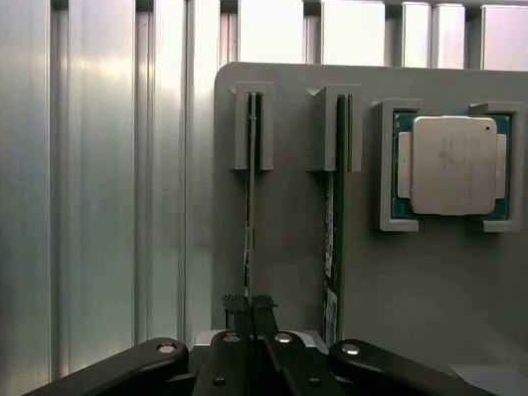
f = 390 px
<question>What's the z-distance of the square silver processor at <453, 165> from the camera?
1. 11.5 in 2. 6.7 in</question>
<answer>2</answer>
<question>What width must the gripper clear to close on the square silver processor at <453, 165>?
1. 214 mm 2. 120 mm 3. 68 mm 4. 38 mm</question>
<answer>4</answer>
